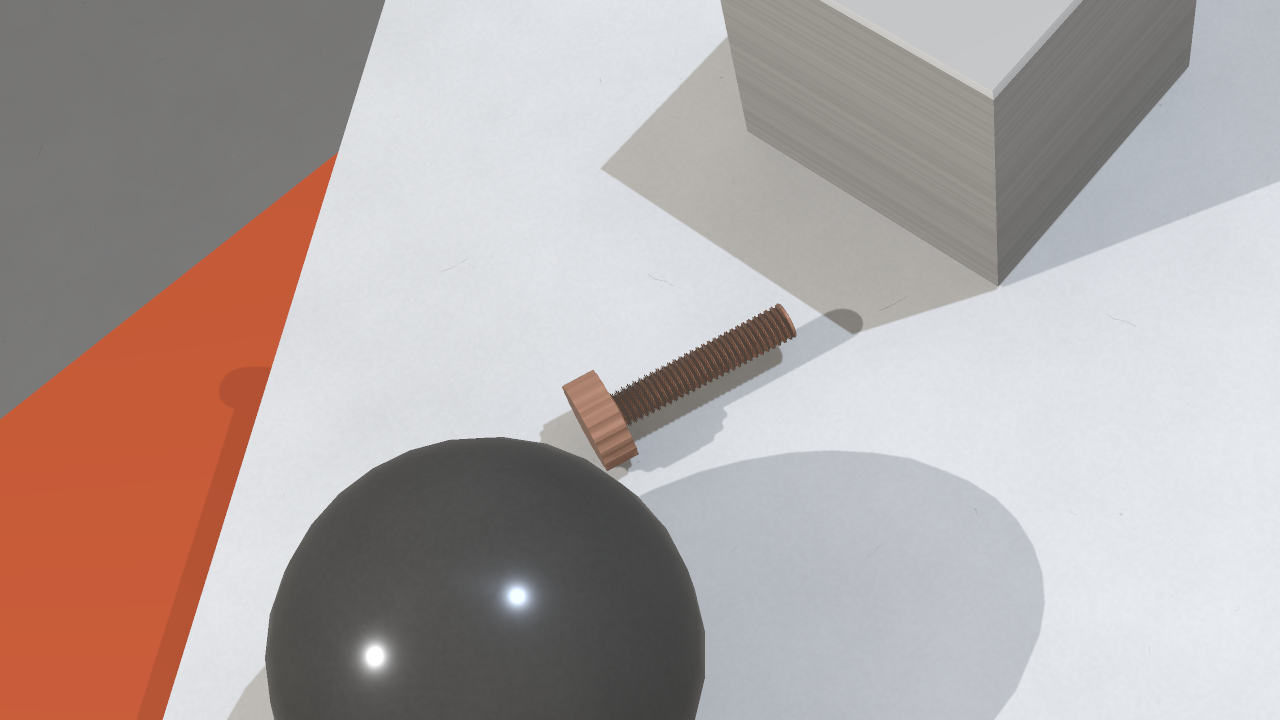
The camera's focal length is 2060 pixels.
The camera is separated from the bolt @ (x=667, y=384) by 30.5 centimeters.
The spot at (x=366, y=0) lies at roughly 176.2 centimeters from the camera.
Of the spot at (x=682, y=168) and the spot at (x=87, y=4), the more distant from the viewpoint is the spot at (x=87, y=4).
